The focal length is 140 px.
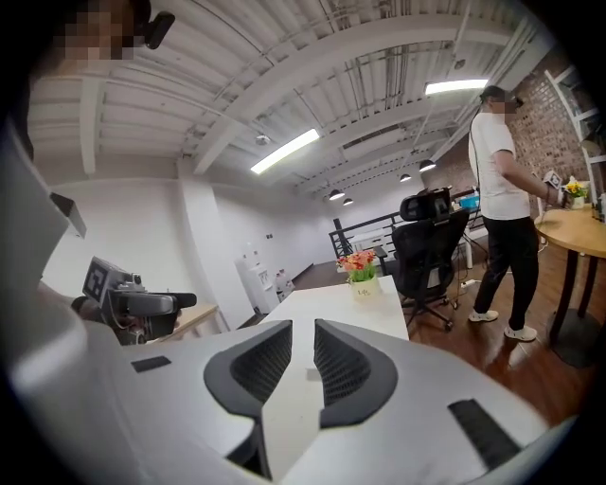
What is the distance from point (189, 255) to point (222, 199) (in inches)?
49.31

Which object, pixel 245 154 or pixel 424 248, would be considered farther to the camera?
pixel 245 154

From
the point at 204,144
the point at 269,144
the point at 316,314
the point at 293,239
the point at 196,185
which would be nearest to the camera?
the point at 316,314

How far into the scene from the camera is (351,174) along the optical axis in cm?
484.1

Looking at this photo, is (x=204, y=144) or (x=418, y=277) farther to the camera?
(x=204, y=144)

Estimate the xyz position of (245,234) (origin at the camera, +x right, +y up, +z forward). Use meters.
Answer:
(-1.194, 0.155, 2.778)

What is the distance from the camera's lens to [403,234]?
0.66 meters

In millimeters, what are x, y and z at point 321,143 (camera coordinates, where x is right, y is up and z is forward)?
(360, 2101, 2686)

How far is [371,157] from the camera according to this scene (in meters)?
3.76

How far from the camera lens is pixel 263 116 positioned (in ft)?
5.48

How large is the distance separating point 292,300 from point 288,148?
200.5 centimetres

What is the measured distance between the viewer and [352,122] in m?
2.34

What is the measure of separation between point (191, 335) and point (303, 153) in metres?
3.81

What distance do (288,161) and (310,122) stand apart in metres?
1.13

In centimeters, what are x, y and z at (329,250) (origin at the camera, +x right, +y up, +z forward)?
(95.2, -33.0, 549.9)

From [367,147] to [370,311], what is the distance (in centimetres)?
380.6

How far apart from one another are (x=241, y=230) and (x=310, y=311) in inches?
99.99

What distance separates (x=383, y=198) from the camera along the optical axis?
184.81 inches

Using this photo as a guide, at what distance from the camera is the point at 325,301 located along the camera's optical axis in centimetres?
62.7

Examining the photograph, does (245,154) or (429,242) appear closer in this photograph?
(429,242)

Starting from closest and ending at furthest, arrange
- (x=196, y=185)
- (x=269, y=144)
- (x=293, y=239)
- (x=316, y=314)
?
1. (x=316, y=314)
2. (x=196, y=185)
3. (x=269, y=144)
4. (x=293, y=239)

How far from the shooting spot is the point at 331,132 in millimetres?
2553

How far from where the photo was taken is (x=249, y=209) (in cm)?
301.7
